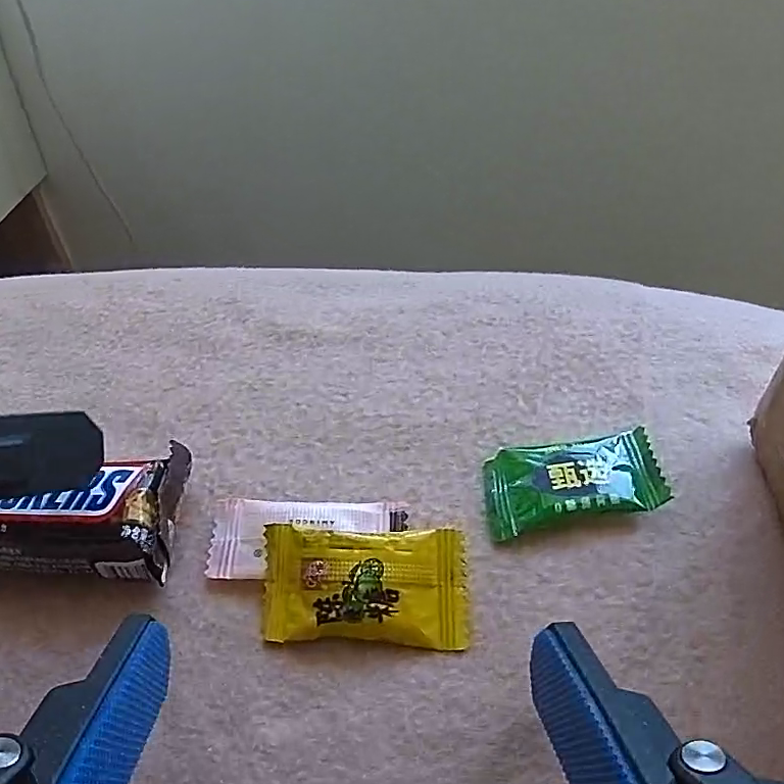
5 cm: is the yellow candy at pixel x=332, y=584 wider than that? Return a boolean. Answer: False
